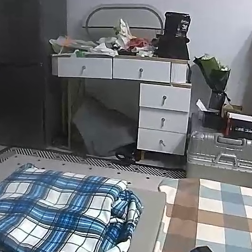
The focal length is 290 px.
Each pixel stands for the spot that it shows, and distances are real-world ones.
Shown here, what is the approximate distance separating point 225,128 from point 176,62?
0.492 metres

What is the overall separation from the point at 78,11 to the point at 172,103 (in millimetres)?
1005

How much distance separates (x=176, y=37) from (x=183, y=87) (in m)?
0.318

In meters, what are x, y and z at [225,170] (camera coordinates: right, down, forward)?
(0.588, 0.238, 1.635)

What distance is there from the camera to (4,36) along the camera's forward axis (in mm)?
1789

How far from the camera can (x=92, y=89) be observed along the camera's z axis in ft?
6.770

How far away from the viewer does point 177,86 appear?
6.007ft

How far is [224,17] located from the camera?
200.4cm

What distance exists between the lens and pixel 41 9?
1.728 m

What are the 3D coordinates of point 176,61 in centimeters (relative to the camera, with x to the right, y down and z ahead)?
(32.4, -40.1, 180.6)

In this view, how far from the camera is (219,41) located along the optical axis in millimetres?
2050

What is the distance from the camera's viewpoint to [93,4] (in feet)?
6.883

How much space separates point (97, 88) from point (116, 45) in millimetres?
341

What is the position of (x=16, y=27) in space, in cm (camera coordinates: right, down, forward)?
(-67.9, -66.8, 176.1)

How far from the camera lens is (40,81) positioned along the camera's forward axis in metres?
1.854

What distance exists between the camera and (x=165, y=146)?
6.297 feet

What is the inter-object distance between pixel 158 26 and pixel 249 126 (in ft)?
3.087
